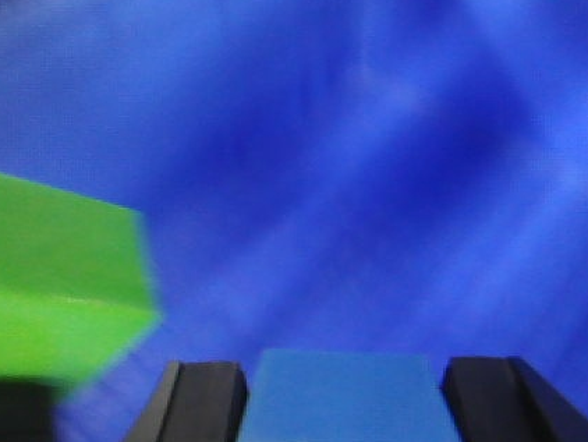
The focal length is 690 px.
**Question:** How much is the distance from pixel (55,222) to pixel (291,241)? Use cm.
**Answer:** Approximately 25.5 centimeters.

**Question:** So which is further, the blue square block at (349,423) or pixel (169,52)?
**Answer:** Pixel (169,52).

**Question:** Which has the larger distance to the camera, pixel (264,176) or pixel (34,250)?
**Answer:** Pixel (264,176).

**Question:** How far would I have to move to get from the blue square block at (349,423) to pixel (272,366) in a straight line? Use cm.
**Answer:** Approximately 1.7 centimeters.

**Question:** Give an estimate of the distance between pixel (264,176) and pixel (322,71). Use cm.
**Answer:** Approximately 8.3 centimeters.

